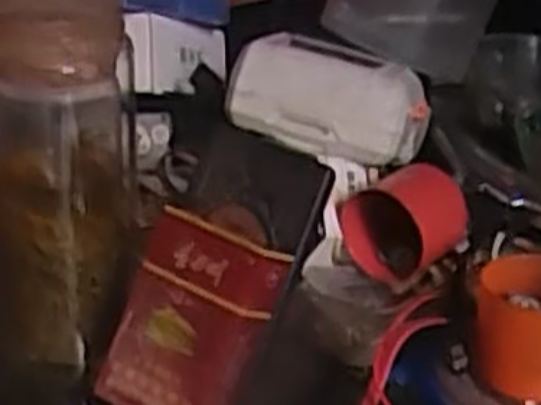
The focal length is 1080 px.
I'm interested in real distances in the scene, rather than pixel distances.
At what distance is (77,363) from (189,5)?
0.20 metres

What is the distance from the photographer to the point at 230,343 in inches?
17.37

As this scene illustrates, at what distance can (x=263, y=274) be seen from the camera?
44.1 centimetres

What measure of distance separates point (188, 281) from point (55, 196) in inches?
3.31

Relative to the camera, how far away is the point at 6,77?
45.5 centimetres

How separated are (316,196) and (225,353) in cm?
7.5

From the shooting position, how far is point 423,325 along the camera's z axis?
0.47m

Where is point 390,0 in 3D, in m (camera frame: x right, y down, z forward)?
(0.063, -0.106, 0.565)

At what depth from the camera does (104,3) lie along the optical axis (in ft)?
1.51

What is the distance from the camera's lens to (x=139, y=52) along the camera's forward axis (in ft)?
1.89

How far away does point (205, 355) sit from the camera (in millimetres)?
442

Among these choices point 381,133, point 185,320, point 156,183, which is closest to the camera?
point 185,320

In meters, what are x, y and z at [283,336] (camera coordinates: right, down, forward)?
(0.006, 0.065, 0.522)

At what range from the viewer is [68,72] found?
0.45m

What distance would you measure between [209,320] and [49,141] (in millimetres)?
110

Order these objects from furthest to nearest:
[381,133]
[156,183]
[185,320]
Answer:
1. [156,183]
2. [381,133]
3. [185,320]

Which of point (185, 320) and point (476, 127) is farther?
point (476, 127)

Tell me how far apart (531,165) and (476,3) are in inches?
3.67

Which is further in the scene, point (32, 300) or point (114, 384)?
point (32, 300)

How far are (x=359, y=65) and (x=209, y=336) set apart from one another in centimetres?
15.2

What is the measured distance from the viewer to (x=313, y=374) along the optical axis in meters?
0.51

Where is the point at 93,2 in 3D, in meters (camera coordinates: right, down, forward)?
(-0.073, -0.083, 0.462)

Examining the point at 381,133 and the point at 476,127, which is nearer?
the point at 381,133
